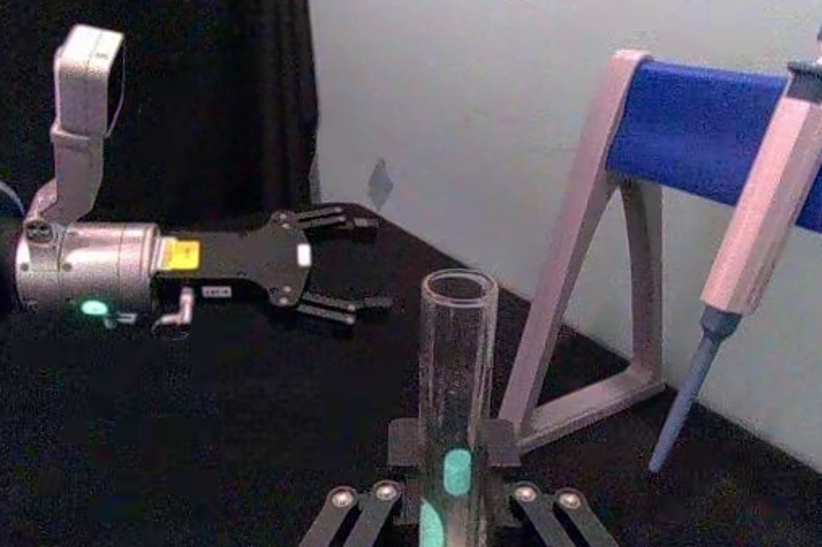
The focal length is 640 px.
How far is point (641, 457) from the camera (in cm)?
44.7
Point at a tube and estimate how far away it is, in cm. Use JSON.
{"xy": [463, 455], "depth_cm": 14.0}
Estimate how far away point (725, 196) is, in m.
0.334
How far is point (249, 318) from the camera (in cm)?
61.4
